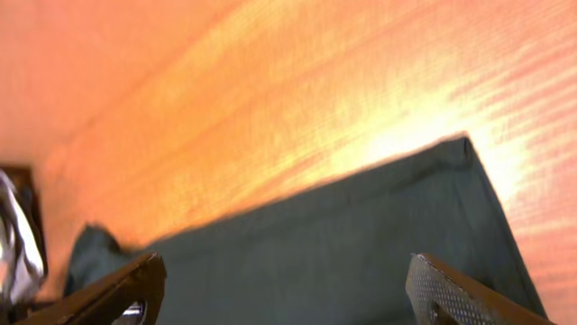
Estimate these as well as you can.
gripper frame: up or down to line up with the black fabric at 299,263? down
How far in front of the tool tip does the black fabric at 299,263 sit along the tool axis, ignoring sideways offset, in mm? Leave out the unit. 143
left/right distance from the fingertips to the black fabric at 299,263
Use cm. 1.2 to the right
